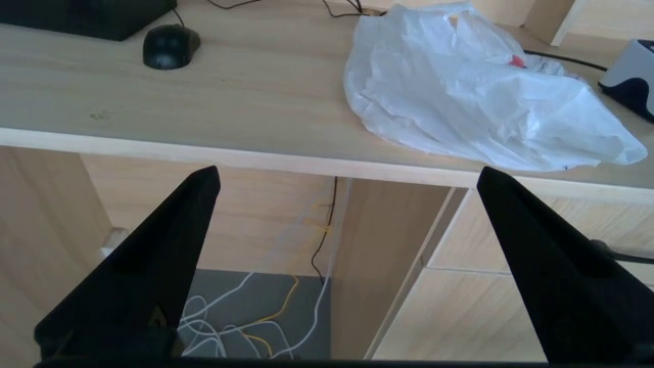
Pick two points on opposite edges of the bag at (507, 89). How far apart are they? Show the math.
True span ~ 25.9 cm
Endpoints: (349, 57), (608, 110)
Span in pixels = sqrt((608 - 349)**2 + (110 - 57)**2) = 264 px
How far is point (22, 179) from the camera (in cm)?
69.7
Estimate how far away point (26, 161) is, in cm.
69.6
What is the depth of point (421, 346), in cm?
56.1
